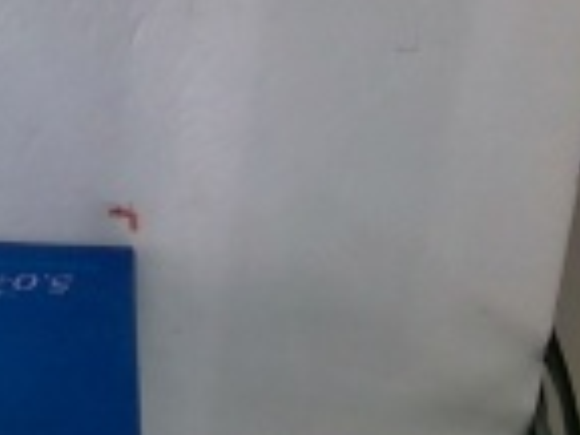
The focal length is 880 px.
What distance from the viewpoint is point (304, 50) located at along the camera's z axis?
27.0cm

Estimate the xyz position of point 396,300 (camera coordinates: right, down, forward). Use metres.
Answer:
(0.034, 0.027, 0.309)

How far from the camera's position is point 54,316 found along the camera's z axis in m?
0.235

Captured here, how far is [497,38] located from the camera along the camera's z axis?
280 mm

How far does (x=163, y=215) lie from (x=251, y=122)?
0.041 m

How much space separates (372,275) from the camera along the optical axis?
0.996 feet

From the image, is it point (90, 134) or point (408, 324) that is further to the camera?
point (408, 324)

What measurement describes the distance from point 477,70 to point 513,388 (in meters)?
0.116

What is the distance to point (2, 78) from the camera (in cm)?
25.5

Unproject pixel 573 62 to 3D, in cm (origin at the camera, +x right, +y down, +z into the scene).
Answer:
(8.5, -4.9, 28.8)

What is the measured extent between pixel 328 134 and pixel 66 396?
0.400ft

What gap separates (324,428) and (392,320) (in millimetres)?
47

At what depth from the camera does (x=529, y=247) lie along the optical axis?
31.0 cm

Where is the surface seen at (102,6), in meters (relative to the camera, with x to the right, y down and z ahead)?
(-0.056, -0.063, 0.253)

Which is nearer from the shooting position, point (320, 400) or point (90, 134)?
point (90, 134)

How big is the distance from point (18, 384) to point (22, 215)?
0.083m

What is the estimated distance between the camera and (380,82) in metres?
0.278

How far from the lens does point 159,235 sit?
0.284 metres

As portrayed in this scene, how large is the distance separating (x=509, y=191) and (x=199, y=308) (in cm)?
10.7

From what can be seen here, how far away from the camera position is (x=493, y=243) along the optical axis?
30.7cm

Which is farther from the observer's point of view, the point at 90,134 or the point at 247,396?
the point at 247,396
